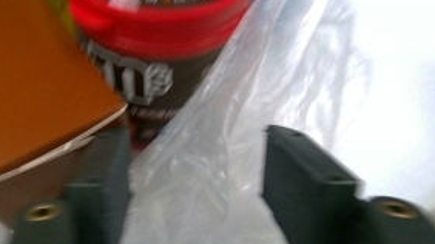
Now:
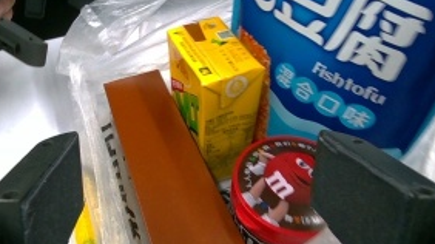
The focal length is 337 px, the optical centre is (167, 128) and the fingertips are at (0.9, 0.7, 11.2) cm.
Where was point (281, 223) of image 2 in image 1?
[140, 5]
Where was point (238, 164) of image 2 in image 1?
out of view
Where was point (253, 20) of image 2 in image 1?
out of view
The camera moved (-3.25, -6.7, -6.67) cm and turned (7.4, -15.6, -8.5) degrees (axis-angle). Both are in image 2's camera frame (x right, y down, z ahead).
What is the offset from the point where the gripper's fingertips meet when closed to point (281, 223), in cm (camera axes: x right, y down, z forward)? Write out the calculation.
Same point in image 1: (140, 5)
Lens distortion: small
Corrected for the turn = (140, 5) rotated by (-7.4, 15.6, 8.5) degrees = (247, 55)
Parallax in y = 55 − 223 = -168 px
Pixels from centre = 55 − 128 = -73 px
Depth = (focal length × move down − pixels from centre × move ahead) ÷ parallax = (337 × (-6.7) − (-73) × (-6.67)) ÷ (-168) = (-2257.9 − 486.91) ÷ (-168) = -2744.81 ÷ (-168) = 16.3 cm
Right of the camera = (x − centre x) × depth ÷ focal length = (281 − 167) × 16.3 ÷ 337 = 5.5 cm
Down from the camera = (y − centre y) × depth ÷ focal length = (223 − 128) × 16.3 ÷ 337 = 4.6 cm
Offset = (right, down, depth) − fingertips = (5.5, 4.6, 16.3) − (0.9, 0.7, 11.2) = (4.6, 3.9, 5.1) cm
Between the fingers? no
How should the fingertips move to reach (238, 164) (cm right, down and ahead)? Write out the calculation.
Same point in image 1: out of view, so can't triangulate
Depth ≈ 18.8 cm
Right of the camera = (x − centre x) × depth ÷ focal length = (238 − 167) × 18.8 ÷ 337 = 4.0 cm
Down from the camera = (y − centre y) × depth ÷ focal length = (164 − 128) × 18.8 ÷ 337 = 2.0 cm
Offset = (right, down, depth) − fingertips = (4.0, 2.0, 18.8) − (0.9, 0.7, 11.2) = (3.1, 1.3, 7.6) cm
Between the fingers? no
